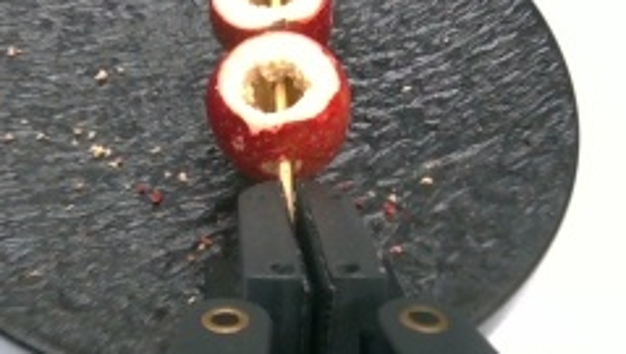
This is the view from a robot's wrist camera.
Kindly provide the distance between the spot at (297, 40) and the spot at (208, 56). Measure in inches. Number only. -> 3.1
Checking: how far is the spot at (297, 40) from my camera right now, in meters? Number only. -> 0.116
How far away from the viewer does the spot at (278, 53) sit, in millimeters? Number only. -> 114
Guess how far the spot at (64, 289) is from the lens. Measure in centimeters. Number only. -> 12.6
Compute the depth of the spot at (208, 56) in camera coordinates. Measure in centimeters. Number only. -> 18.7
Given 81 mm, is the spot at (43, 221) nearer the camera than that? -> No.
